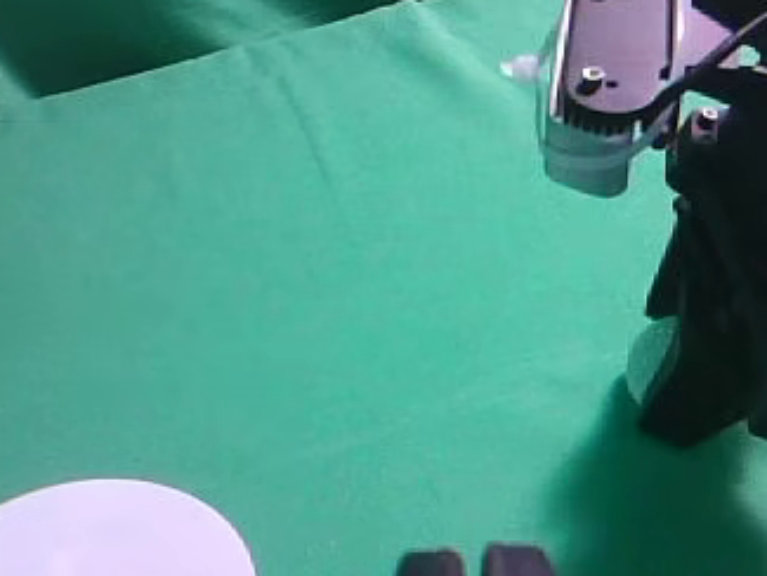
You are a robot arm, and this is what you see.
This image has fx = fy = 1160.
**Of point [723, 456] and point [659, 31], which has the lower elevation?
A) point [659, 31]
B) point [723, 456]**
B) point [723, 456]

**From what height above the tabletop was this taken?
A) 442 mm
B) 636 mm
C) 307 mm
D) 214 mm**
C) 307 mm

